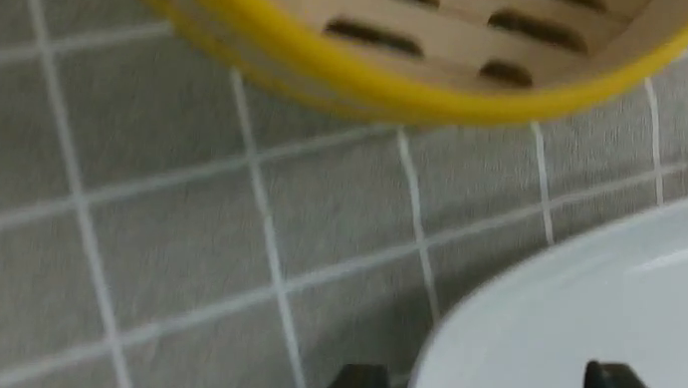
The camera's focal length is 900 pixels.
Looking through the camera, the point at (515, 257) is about 12.1 inches away.
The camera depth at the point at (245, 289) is 11.0 inches.
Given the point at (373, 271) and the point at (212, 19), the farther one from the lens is the point at (373, 271).
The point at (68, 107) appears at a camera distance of 10.2 inches.
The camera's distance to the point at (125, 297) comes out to 10.5 inches.
